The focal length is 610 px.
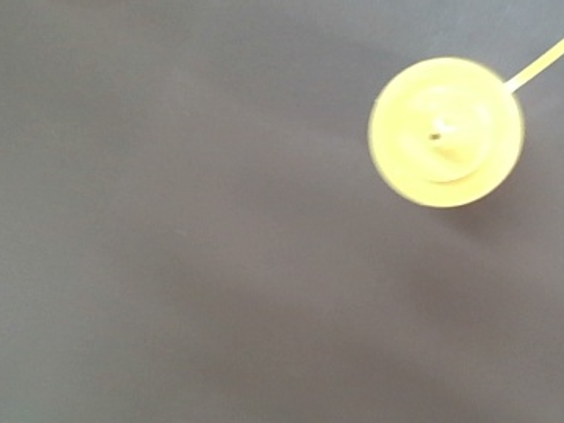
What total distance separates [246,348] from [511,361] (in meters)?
0.199

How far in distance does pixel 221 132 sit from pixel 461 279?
203 mm

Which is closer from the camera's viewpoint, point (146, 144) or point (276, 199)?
point (276, 199)

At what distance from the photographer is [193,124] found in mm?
462

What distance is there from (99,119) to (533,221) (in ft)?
1.090

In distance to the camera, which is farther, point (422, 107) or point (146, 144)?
point (146, 144)

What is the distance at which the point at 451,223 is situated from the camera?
1.333 feet

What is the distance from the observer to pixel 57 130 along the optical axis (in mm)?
504

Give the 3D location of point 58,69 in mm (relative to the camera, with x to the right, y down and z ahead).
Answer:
(-172, -110, 494)

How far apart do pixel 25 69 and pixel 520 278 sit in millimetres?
410

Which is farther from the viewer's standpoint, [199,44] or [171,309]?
[171,309]

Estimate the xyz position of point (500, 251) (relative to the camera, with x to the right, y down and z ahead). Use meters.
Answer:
(0.148, 0.027, 0.397)

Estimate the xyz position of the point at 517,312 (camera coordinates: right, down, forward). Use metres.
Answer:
(0.162, 0.069, 0.399)

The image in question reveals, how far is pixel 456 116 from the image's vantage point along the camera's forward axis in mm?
234

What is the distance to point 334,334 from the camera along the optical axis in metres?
0.448

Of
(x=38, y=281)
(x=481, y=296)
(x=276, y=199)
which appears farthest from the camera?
(x=38, y=281)

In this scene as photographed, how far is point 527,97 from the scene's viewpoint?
37.7 cm

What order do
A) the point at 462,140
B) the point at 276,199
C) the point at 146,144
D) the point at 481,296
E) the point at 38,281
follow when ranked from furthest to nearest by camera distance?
the point at 38,281
the point at 146,144
the point at 276,199
the point at 481,296
the point at 462,140

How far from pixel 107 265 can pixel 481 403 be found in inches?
12.25

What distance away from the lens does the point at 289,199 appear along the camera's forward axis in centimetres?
44.5

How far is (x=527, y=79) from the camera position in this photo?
0.374m

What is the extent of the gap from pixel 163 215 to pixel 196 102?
91mm

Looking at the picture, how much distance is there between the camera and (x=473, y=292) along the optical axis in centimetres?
40.8
